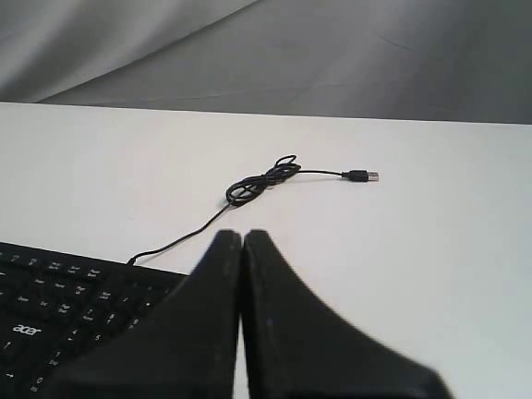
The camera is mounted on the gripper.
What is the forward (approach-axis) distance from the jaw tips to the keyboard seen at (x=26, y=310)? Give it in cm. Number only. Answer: 18.5
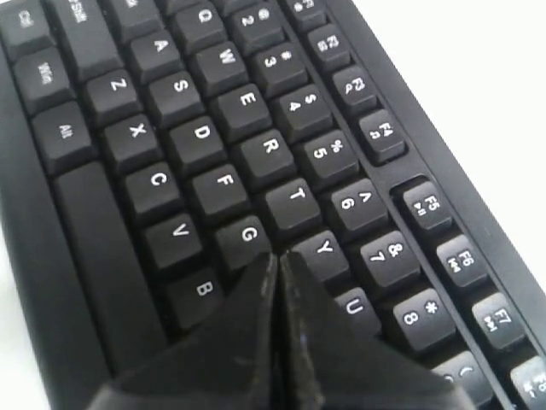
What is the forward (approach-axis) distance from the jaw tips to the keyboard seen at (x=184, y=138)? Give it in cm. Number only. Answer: 3.5
